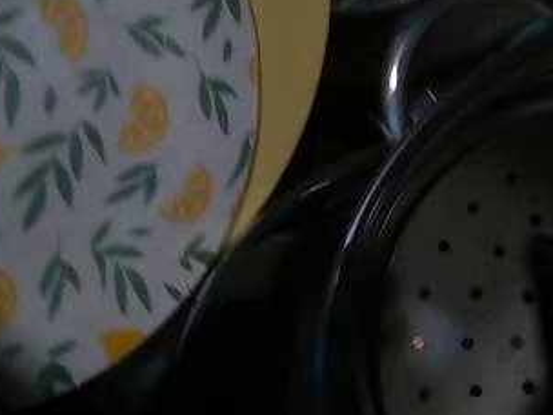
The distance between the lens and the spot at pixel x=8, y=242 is 20.2 cm.
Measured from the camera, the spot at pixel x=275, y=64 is 19.9 cm away.
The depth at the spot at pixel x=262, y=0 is 19.8 cm.
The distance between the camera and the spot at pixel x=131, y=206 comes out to 20.7 cm.
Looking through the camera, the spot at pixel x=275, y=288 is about 12.4 cm away.
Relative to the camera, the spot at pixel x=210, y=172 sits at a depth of 20.7 cm.
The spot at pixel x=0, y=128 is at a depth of 20.0 cm.
